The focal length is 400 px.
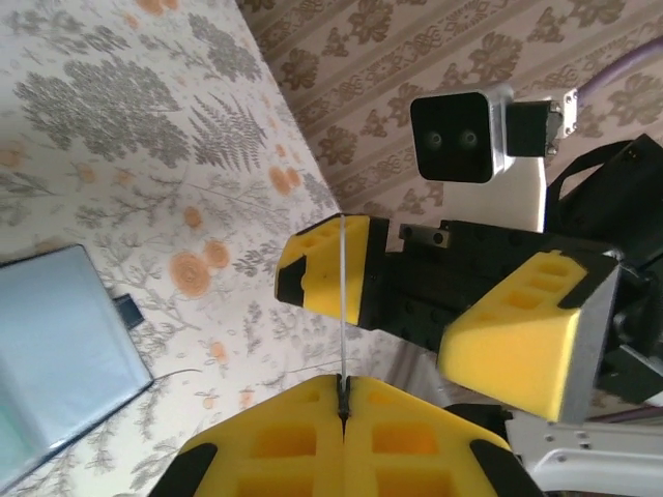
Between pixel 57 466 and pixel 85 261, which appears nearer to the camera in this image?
pixel 57 466

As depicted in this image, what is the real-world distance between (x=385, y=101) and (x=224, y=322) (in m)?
0.449

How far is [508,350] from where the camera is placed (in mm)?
111

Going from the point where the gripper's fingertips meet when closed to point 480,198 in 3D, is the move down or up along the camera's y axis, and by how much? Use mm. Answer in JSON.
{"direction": "up", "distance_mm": 59}

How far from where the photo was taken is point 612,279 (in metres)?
0.128

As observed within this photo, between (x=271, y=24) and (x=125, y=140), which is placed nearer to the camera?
(x=125, y=140)

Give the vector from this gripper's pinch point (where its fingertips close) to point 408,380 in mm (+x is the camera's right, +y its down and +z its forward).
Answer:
(110, 165, 517)

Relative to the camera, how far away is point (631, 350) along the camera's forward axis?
225 mm

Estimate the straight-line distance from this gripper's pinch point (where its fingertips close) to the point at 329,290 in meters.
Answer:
0.107

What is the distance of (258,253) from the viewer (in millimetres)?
421

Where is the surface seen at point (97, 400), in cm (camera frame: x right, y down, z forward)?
(-13.4, 8.6, 22.6)

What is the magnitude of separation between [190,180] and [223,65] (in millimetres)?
209

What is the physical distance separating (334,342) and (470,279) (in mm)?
314

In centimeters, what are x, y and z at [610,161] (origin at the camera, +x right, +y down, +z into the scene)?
(14.8, -4.7, 21.4)

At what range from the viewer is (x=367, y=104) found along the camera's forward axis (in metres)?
0.647

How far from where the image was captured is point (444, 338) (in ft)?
0.377

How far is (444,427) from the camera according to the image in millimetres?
67

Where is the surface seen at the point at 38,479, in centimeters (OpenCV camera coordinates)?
(-14.7, 11.5, 19.9)

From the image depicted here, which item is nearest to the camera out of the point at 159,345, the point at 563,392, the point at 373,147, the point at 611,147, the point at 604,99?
the point at 563,392

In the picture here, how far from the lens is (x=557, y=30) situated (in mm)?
531

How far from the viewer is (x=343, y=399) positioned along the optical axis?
0.254 ft

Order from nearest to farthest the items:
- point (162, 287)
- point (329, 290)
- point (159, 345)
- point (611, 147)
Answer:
point (329, 290), point (611, 147), point (159, 345), point (162, 287)

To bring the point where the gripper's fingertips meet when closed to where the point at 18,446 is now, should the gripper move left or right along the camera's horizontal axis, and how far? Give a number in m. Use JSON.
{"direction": "left", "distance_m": 0.151}

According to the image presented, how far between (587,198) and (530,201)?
5.9 cm

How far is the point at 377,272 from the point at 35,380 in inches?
7.31

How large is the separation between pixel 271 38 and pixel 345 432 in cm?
72.4
